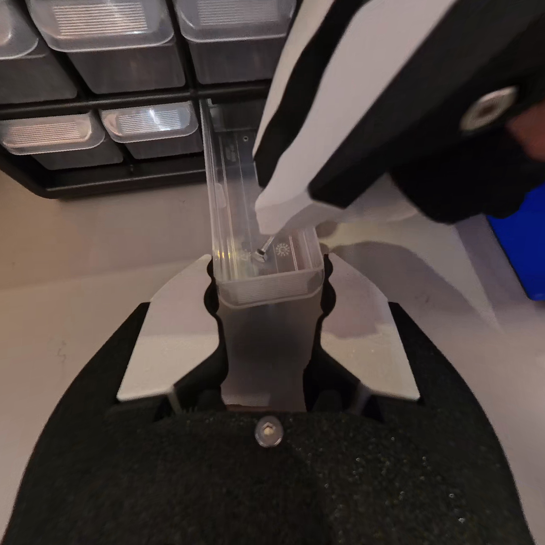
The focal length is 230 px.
> What's the depth of the point at 195,488 in this frame?
41 millimeters or so.
> The point at 383,254 vs the point at 343,395, which is nearer the lens?
That's the point at 343,395.
> From the camera's viewpoint, is the point at 493,316 closer in than the point at 427,344?
No
> Camera-wise, the point at 141,19 or the point at 494,418, which is closer?
It looks like the point at 141,19 is nearer.
> The point at 493,316 from the point at 383,254, distance?
85 millimeters
> How far off is the point at 141,19 from the point at 343,395?
171 millimeters
